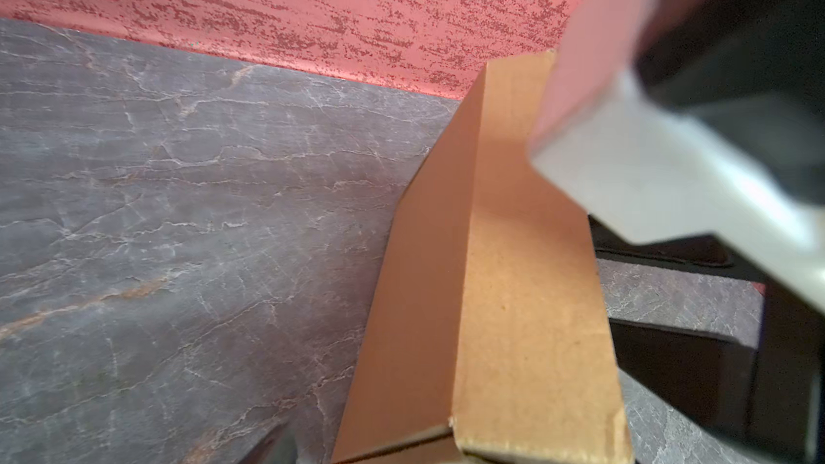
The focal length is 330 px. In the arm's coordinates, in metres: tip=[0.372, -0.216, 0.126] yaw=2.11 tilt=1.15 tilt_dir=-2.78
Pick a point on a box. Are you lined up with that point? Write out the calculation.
Box: at (484, 403)
Going straight down, the gripper lands at: (430, 442)
Gap right in the image ≈ 0.005 m
Gap up in the image ≈ 0.005 m
Image right, in the arm's axes = (cos(yaw), sin(yaw)) = (cos(2.11), sin(2.11)) = (-0.513, 0.858)
Image up, in the arm's axes = (-sin(yaw), cos(yaw)) = (-0.858, -0.513)
Move = gap right × image right + gap up × image up = 0.005 × (-0.513, 0.858) + 0.005 × (-0.858, -0.513) = (-0.007, 0.002) m
Target = tip + move = (0.372, -0.216) + (-0.007, 0.002) = (0.365, -0.214) m
Distance to move = √((-0.007)² + 0.002²) = 0.007 m
Lined up (within 0.02 m)? 0.007 < 0.02, so yes
